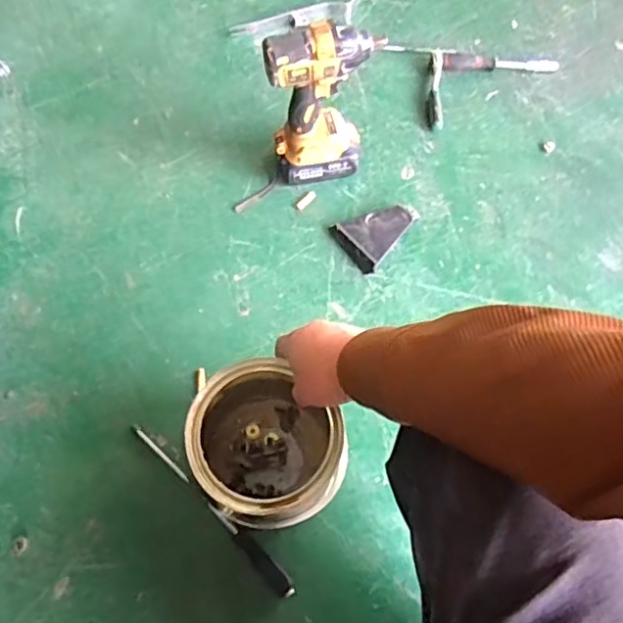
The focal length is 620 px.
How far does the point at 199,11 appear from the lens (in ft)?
3.48

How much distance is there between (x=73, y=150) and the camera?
0.96 meters

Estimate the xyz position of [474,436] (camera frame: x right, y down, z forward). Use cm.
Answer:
(10.6, 8.1, 40.5)

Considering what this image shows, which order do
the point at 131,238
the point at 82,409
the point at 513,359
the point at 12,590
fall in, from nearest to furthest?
the point at 513,359, the point at 12,590, the point at 82,409, the point at 131,238

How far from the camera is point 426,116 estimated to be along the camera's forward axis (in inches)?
38.39

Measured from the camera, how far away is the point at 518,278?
87.7 centimetres

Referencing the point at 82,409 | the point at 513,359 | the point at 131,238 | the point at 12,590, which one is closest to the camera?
the point at 513,359

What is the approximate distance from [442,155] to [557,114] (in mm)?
211

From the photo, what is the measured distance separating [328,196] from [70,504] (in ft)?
1.78

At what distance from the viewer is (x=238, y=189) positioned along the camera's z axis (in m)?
0.92

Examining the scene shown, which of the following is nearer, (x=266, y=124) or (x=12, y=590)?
(x=12, y=590)

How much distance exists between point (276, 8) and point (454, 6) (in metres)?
0.31

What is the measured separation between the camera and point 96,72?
1012 millimetres

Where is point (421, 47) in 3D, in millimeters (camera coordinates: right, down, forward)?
(184, -441, 1039)

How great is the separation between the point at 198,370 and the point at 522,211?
1.710ft

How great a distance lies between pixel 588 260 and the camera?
34.99 inches

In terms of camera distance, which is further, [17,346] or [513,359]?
[17,346]

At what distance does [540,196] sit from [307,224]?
350mm

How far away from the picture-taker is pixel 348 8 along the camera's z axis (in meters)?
1.05

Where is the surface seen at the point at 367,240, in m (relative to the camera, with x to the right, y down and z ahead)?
(0.079, -0.100, 0.873)

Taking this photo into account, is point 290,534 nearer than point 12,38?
Yes

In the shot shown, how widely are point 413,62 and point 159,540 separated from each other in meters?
0.82

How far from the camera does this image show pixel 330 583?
2.346 ft
